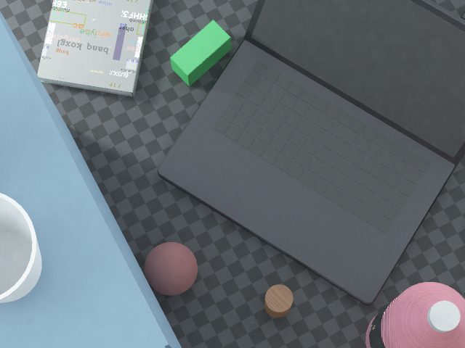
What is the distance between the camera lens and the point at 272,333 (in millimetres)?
1385

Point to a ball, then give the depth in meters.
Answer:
(171, 268), 1.338 meters

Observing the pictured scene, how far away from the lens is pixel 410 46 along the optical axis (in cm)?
133.6

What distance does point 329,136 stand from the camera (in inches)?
56.26

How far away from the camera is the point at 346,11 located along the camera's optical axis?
1.350m

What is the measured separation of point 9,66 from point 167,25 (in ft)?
1.941

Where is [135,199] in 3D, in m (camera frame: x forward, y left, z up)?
(1.425, 0.126, -0.034)

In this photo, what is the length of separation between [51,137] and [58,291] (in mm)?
126

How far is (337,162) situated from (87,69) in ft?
1.151

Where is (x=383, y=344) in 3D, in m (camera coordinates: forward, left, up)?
(1.232, -0.170, -0.192)

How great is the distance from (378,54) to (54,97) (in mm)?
432

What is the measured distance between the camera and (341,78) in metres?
1.421

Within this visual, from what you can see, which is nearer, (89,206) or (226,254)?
(89,206)

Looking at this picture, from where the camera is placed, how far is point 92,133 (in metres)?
1.446

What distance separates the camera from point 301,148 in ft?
4.680

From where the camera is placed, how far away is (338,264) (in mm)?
1392

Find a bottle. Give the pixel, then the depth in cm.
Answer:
[420,320], 110.9 cm

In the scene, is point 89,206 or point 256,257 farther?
point 256,257
